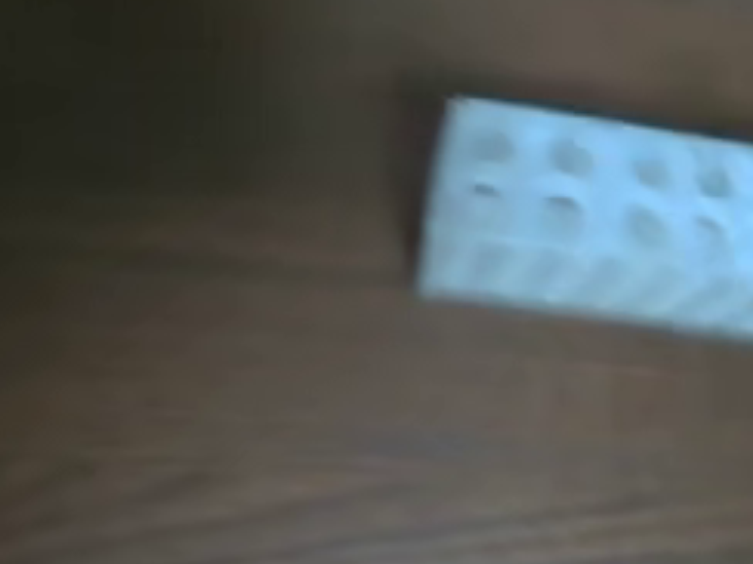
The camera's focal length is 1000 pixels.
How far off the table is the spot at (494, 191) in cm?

8.7

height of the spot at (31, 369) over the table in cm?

0.0

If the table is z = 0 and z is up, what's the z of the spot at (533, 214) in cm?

8.5

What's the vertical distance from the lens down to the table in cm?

42.9

